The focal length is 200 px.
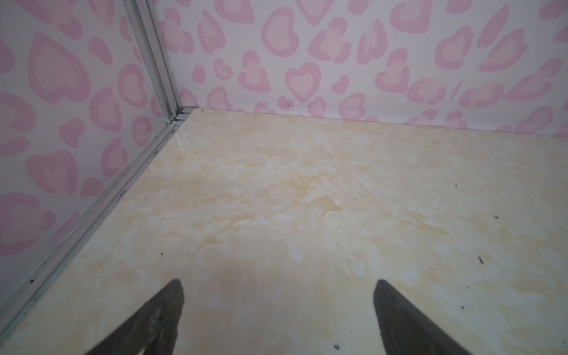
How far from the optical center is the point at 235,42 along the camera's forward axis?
38.0cm

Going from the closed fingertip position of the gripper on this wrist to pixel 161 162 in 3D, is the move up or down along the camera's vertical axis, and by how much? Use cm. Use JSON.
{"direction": "up", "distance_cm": 7.2}

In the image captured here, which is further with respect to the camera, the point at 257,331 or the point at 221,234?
the point at 221,234

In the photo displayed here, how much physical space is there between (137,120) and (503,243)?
1.902 ft

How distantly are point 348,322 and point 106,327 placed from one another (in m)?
0.204

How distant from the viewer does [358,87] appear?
41.0cm

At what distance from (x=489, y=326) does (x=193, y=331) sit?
0.840 feet

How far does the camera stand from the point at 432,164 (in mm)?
326

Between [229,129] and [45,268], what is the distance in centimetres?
29.7

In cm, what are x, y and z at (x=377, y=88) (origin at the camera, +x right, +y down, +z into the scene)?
(20.7, -17.2, 40.8)

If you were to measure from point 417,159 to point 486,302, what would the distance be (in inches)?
8.05

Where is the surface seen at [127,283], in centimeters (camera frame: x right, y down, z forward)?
(-14.1, 9.4, 18.8)

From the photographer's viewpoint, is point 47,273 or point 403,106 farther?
point 403,106

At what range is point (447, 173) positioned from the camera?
310 mm

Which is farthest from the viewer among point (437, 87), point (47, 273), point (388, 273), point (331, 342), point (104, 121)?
point (437, 87)

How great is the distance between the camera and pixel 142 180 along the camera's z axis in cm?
28.0

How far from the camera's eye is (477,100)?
40.5 cm

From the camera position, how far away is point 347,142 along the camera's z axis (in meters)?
0.362

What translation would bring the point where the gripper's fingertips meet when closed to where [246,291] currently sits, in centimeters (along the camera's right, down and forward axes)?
(-2.8, 5.0, 9.3)

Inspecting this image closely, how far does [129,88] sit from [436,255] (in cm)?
52.0

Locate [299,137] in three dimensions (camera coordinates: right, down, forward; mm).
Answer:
(42, -68, 367)

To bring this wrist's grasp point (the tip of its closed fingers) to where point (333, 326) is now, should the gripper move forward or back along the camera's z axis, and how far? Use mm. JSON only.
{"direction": "forward", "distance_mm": 76}

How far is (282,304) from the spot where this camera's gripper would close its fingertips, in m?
0.104

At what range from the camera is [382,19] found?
0.339 metres

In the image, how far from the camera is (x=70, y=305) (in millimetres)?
174

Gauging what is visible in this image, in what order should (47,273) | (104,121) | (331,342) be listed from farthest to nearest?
(104,121) > (47,273) > (331,342)

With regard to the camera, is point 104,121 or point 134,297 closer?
point 134,297
